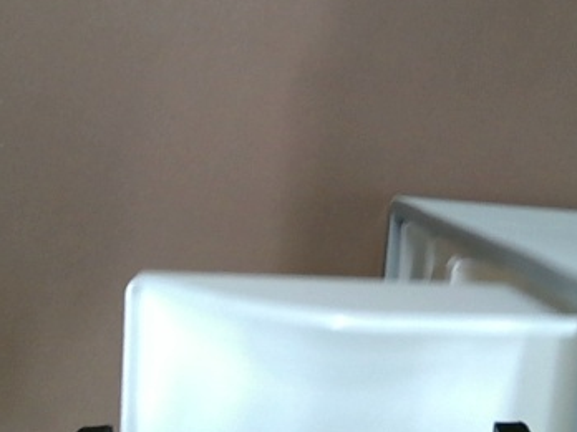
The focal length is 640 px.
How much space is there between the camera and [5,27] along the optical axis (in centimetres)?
43.6

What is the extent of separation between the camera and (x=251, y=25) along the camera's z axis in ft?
1.474

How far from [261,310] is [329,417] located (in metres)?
0.076

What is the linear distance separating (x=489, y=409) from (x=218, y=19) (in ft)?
1.026

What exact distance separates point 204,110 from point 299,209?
98 mm

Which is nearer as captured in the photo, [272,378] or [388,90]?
[272,378]

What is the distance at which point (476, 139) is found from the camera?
0.477 meters

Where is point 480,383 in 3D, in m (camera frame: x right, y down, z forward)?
(0.081, 0.071, 0.267)

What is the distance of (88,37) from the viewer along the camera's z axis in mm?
442

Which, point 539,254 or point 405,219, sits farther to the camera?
point 405,219

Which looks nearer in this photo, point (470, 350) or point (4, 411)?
point (470, 350)

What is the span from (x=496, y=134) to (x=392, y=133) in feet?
0.270

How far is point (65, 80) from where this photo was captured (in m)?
0.445

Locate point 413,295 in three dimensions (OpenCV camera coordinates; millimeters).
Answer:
(47, 29, 236)

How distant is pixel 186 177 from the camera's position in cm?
46.2

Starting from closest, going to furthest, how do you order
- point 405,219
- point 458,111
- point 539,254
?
point 539,254 < point 405,219 < point 458,111

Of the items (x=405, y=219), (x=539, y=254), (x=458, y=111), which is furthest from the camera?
(x=458, y=111)

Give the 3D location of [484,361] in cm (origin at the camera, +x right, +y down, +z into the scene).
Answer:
(8.3, 6.2, 26.5)

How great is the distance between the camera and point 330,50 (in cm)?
45.7

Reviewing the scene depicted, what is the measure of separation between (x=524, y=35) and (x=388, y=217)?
6.78 inches

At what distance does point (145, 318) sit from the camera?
0.818ft

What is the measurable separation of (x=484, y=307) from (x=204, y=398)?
115mm

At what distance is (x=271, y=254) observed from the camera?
47.7 cm
